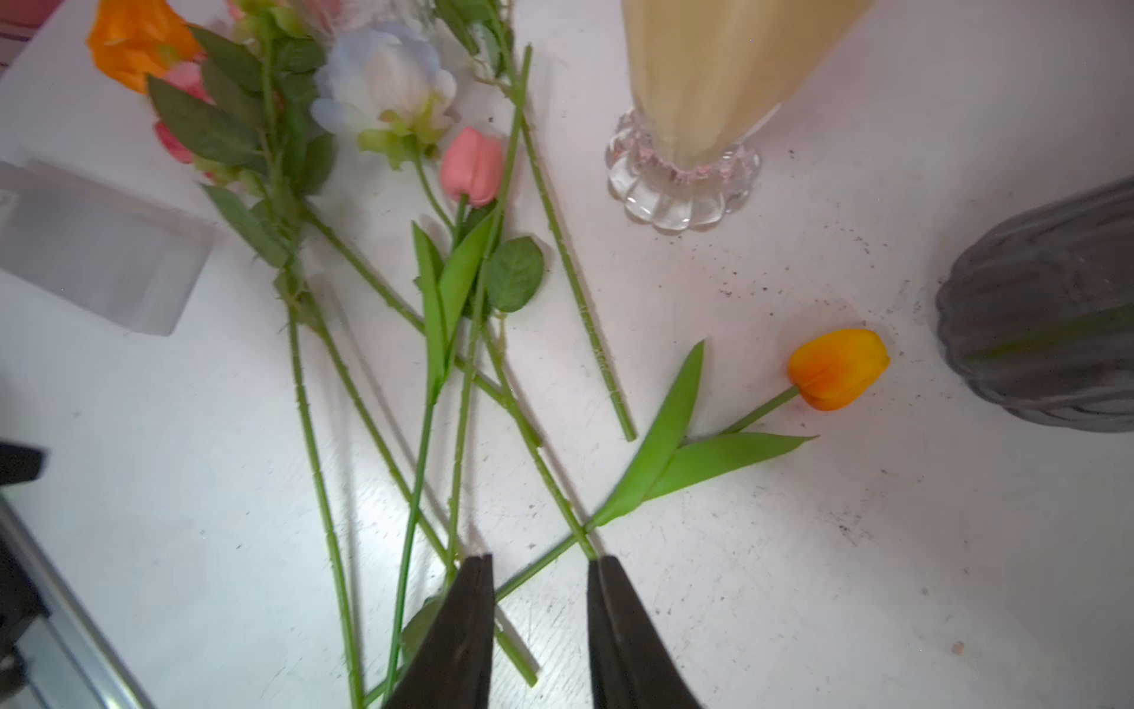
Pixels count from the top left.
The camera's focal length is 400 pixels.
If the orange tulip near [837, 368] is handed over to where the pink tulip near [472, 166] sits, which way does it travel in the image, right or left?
left
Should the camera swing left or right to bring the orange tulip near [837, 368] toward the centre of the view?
right
